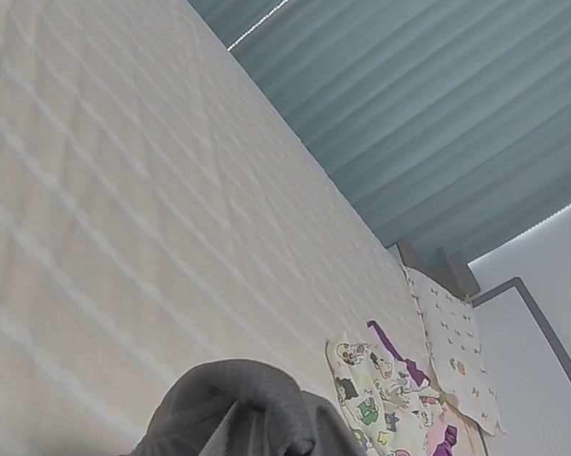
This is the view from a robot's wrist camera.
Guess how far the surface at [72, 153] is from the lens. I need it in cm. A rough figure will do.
About 42 cm.
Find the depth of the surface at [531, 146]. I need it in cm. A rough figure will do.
About 166 cm.
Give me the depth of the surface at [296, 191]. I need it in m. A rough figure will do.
About 1.05 m.
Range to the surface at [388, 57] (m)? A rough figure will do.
About 1.55 m.
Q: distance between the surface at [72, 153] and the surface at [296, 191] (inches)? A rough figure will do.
About 27 in.
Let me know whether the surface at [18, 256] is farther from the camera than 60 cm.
No.
